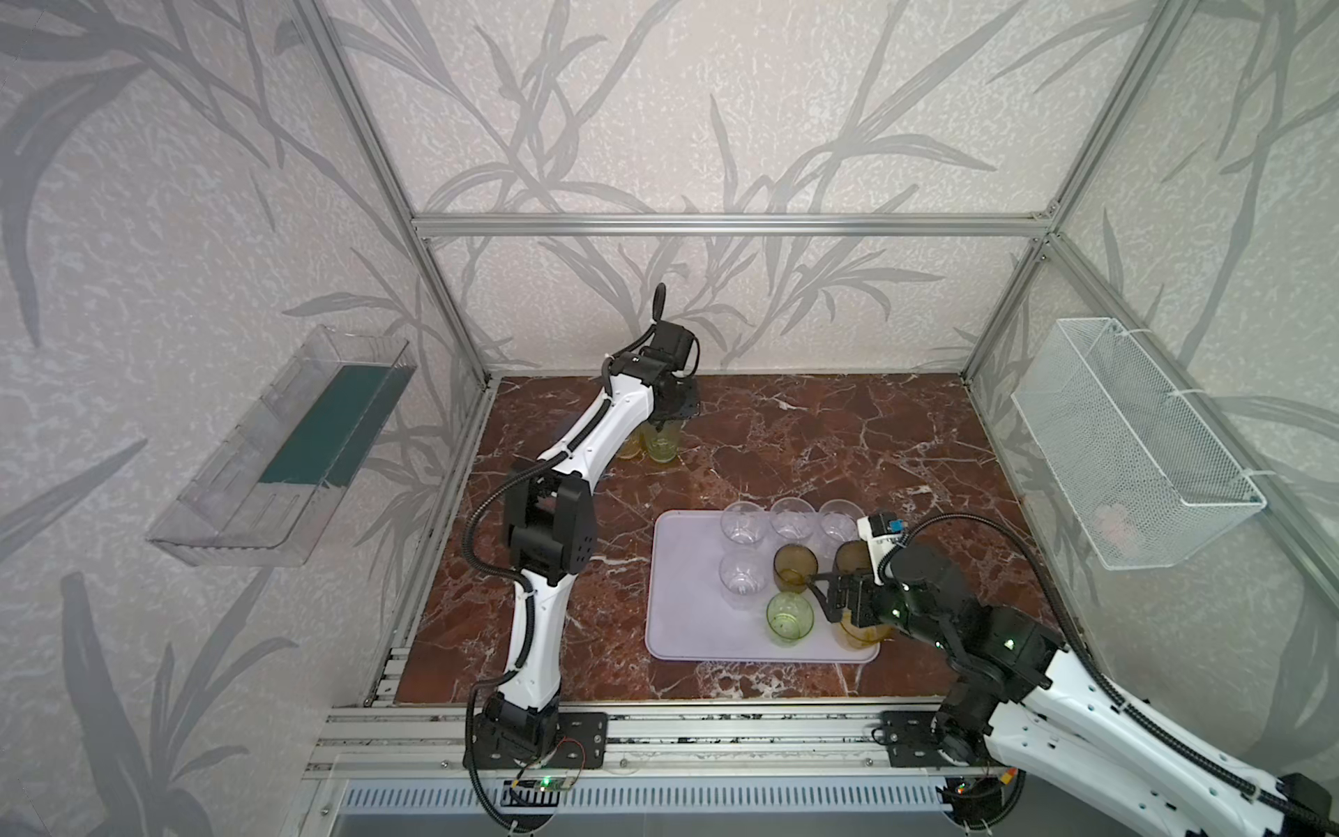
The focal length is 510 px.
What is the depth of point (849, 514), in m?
0.93
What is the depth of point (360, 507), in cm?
85.7
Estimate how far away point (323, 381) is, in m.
0.78
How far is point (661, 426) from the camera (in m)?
0.84
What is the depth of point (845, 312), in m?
1.16
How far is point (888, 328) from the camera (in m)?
1.20
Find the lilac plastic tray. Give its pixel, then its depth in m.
(708, 594), 0.893 m
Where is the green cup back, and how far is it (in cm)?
(790, 614), 86.2 cm
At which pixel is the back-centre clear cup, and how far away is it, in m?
(793, 519), 0.937 m
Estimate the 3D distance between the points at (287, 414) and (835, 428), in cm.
96.9
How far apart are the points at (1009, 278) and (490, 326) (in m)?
1.14
